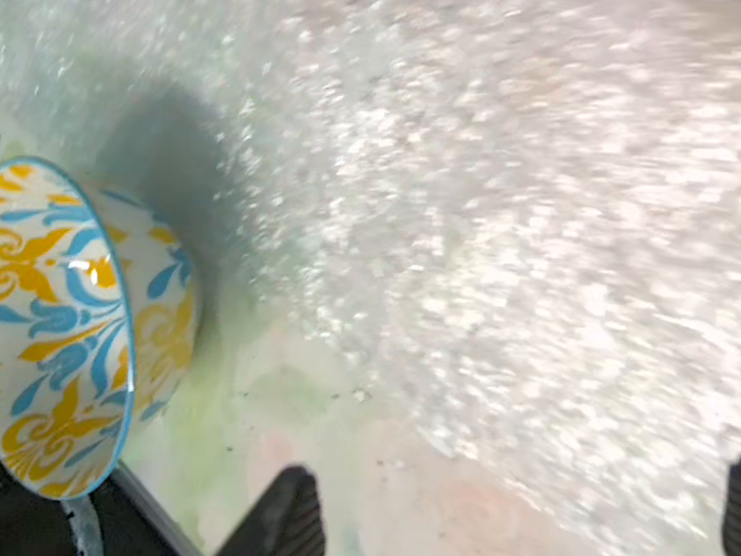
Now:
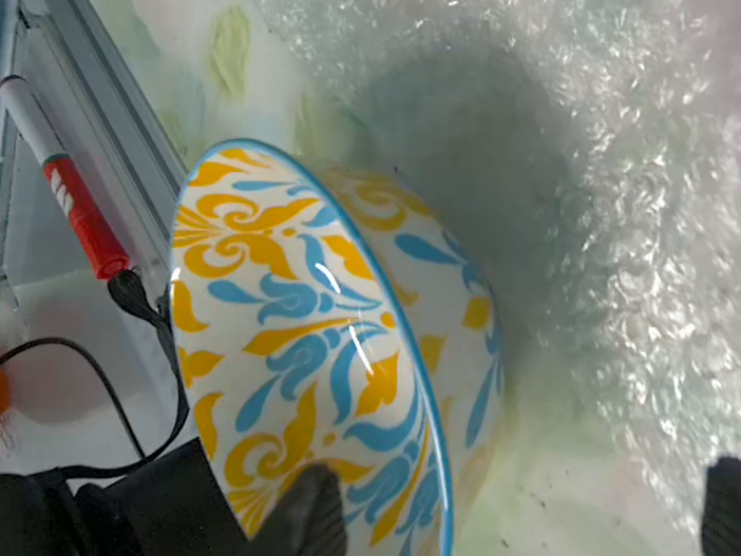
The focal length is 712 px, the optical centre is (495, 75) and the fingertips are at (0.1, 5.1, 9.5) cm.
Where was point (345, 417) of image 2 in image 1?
[102, 392]
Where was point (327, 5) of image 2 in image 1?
[70, 103]
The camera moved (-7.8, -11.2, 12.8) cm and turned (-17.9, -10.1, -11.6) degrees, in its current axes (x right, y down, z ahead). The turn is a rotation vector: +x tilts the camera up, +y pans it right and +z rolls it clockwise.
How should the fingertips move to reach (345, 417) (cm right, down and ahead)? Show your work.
In image 1: (102, 392)
Lens distortion: small
Without the rotation = (102, 392) rotated by (17.9, 10.1, 11.6) degrees = (246, 78)
Parallax in y = 78 - 417 = -339 px
Pixels from centre = 78 - 75 = 3 px
Depth = (focal length * move down - pixels from centre * move ahead) / parallax = (712 * (-11.2) - 3 * 12.8) / (-339) = (-7974.4 - 38.4) / (-339) = -8012.8 / (-339) = 23.6 cm
Right of the camera ~ -5.0 cm
Down from the camera ~ 10.6 cm
From the fingertips = (right, down, depth) - fingertips = (-5.0, 10.6, 23.6) - (0.1, 5.1, 9.5) = (-5.1, 5.5, 14.1) cm
Between the fingers? no
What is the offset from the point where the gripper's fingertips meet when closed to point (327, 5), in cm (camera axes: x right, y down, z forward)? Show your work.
In image 1: (70, 103)
Lens distortion: small
Without the rotation = (70, 103) rotated by (17.9, 10.1, 11.6) degrees = (233, -189)
Parallax in y = -189 - 5 = -194 px
Pixels from centre = -189 - 75 = -264 px
Depth = (focal length * move down - pixels from centre * move ahead) / parallax = (712 * (-11.2) - (-264) * 12.8) / (-194) = (-7974.4 - (-3379.2)) / (-194) = -4595.2 / (-194) = 23.7 cm
Right of the camera = (x - centre x) * depth / focal length = (327 - 495) * 23.7 / 712 = -5.6 cm
Down from the camera = (y - centre y) * depth / focal length = (5 - 75) * 23.7 / 712 = -2.3 cm
From the fingertips = (right, down, depth) - fingertips = (-5.6, -2.3, 23.7) - (0.1, 5.1, 9.5) = (-5.7, -7.4, 14.2) cm
Between the fingers? no
